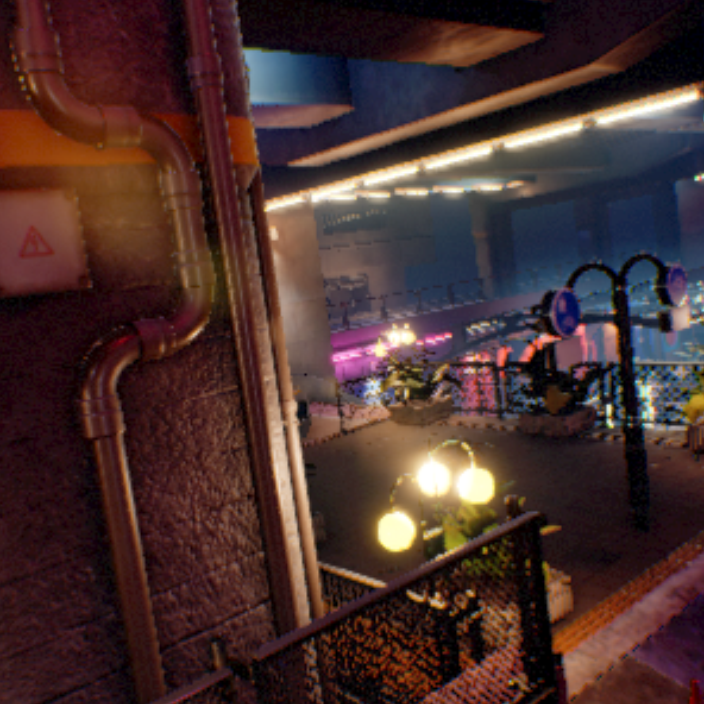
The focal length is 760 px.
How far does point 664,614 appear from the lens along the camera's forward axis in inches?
295

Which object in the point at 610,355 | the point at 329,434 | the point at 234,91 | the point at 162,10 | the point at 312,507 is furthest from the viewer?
the point at 610,355

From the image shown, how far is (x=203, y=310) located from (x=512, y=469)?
934 centimetres

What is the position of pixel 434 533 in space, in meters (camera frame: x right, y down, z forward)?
(0.64, 1.48, 6.19)

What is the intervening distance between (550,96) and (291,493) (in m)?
13.6

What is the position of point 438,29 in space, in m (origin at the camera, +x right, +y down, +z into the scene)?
(1.48, -5.64, 13.57)

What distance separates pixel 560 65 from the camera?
586 inches

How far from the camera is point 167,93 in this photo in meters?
4.96

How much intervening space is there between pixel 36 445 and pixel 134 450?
63 cm

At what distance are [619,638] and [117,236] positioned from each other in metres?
5.70

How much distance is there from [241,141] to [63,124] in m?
1.43

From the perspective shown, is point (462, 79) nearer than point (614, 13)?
No

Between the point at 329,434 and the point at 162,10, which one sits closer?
the point at 162,10

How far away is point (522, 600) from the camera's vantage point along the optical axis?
5091mm

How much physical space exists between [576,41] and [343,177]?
28.1ft

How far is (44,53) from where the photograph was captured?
163 inches

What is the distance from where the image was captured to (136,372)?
191 inches

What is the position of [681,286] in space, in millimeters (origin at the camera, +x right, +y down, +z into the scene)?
(4362, -861, 10480)

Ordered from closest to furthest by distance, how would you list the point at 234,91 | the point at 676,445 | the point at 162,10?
the point at 162,10, the point at 234,91, the point at 676,445

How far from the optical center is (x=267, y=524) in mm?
5181

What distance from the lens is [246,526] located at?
542 cm

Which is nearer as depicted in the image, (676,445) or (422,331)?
(676,445)

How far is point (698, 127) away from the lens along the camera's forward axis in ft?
112
